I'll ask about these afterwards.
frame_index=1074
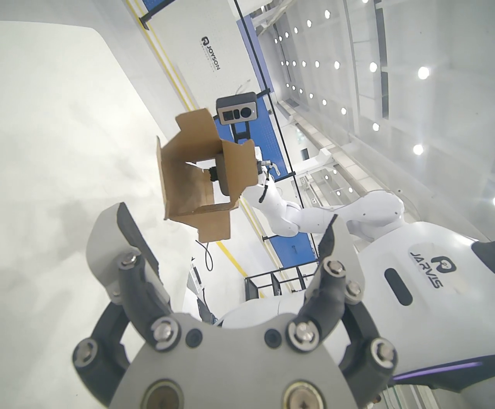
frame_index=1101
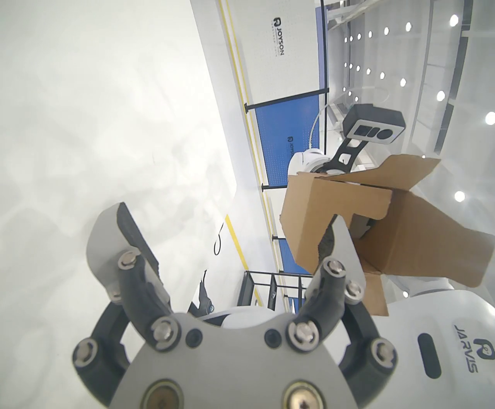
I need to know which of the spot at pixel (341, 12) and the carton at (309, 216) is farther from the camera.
the spot at pixel (341, 12)
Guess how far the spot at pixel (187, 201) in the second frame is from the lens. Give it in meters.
roughly 0.41 m
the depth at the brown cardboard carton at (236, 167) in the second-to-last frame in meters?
roughly 0.18 m
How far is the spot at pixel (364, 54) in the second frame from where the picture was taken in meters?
roughly 4.11 m
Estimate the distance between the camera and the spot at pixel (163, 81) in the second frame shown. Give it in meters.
roughly 0.34 m
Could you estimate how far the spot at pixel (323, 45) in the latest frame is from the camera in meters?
roughly 2.17 m
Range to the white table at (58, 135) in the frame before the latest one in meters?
roughly 0.28 m
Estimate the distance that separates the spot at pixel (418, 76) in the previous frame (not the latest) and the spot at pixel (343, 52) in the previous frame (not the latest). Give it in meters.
roughly 1.91 m
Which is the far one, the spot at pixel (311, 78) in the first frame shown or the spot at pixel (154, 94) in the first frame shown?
the spot at pixel (311, 78) in the first frame shown
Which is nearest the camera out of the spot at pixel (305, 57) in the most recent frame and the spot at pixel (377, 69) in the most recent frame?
the spot at pixel (305, 57) in the most recent frame
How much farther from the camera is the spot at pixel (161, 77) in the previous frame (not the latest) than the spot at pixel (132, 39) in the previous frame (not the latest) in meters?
roughly 0.39 m
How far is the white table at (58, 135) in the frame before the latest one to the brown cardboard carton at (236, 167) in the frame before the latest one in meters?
roughly 0.31 m
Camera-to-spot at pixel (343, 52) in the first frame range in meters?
roughly 4.02 m
